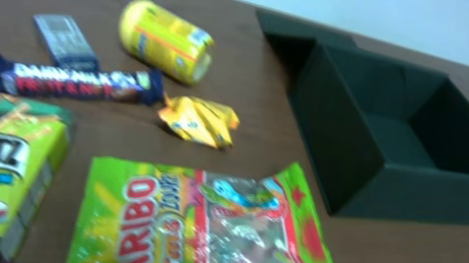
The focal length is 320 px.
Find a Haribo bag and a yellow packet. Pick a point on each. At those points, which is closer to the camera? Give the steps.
Haribo bag: at (199, 255), depth ≈ 21.5 cm
Yellow packet: at (199, 118), depth ≈ 29.3 cm
Depths: 21.5 < 29.3
Answer: Haribo bag
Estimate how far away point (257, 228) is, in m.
0.241
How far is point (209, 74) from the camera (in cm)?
38.8
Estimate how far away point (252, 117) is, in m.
0.362
